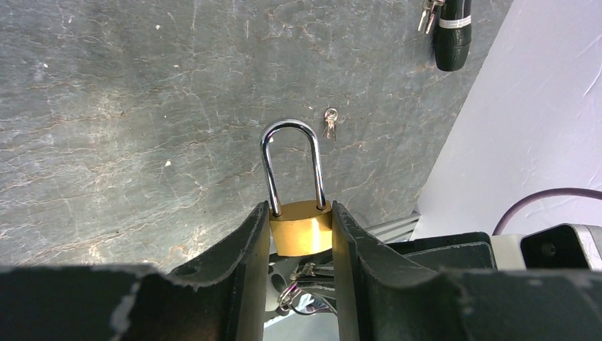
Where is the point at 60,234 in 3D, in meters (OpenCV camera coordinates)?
(-0.166, 0.042, 0.206)

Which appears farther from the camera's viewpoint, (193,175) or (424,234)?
(424,234)

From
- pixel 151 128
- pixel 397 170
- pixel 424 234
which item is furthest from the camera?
pixel 424 234

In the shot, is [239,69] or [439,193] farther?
[439,193]

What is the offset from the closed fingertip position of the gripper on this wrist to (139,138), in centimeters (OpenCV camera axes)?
(-11.4, -4.1, 6.4)

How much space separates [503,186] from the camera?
0.61m

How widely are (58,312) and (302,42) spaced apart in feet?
0.90

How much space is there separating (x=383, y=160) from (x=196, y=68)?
33.3 cm

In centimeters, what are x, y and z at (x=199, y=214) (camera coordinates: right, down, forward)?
(-9.7, 3.9, 28.0)

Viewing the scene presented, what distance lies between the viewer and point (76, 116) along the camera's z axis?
182 millimetres

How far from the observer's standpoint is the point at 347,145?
0.39m

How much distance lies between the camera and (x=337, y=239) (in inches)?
3.83

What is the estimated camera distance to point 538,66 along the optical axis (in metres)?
0.56

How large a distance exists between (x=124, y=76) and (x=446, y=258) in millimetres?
233

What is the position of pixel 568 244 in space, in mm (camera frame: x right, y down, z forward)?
(153, 42, 177)

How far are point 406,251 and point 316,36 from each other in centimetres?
19.9

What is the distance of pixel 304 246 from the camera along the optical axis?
5.98 inches

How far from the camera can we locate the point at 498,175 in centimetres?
61.1

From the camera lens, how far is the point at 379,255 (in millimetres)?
85

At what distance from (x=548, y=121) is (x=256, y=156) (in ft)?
1.84

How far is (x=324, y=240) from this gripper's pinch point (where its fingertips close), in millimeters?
19

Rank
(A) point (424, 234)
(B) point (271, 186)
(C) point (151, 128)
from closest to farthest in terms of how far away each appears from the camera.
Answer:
(B) point (271, 186) → (C) point (151, 128) → (A) point (424, 234)

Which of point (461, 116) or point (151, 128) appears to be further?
point (461, 116)

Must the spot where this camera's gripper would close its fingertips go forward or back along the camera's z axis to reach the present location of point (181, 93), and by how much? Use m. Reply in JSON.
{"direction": "forward", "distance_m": 0.070}

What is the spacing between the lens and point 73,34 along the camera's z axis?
0.540ft

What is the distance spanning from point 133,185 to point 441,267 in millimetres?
220

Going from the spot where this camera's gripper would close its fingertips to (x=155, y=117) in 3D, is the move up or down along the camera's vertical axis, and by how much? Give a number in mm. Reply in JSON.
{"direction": "up", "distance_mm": 56}
